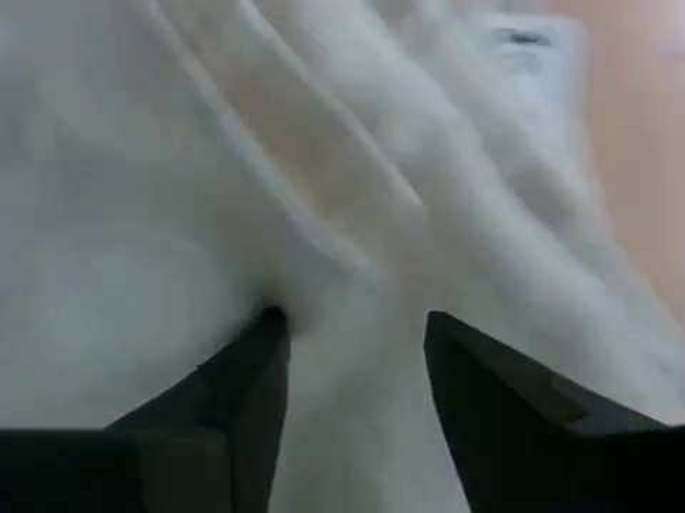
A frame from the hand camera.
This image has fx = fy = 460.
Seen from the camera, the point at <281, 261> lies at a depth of 12.6 centimetres.
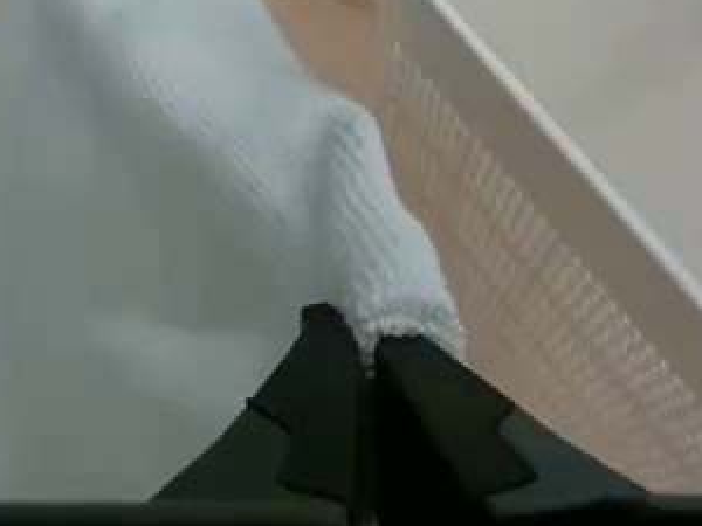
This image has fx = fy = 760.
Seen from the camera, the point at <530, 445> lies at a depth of 6.9 centimetres.
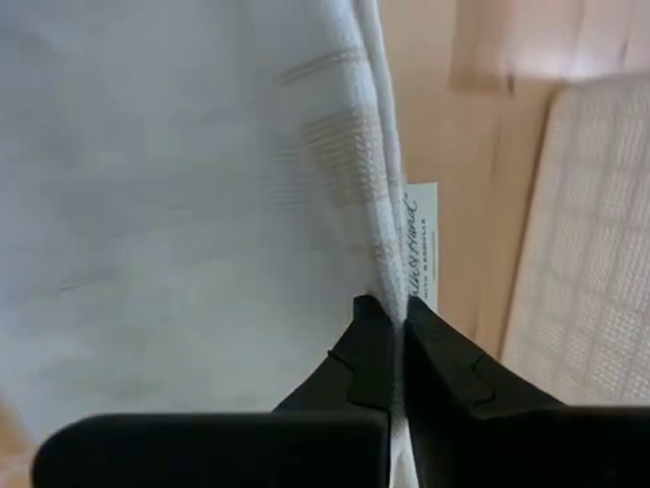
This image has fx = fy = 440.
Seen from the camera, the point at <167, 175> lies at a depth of 18.6 centimetres.
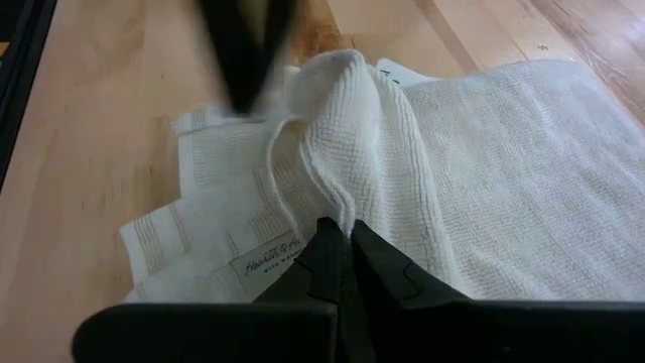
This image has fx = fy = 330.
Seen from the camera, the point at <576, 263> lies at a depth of 13.9 centimetres.
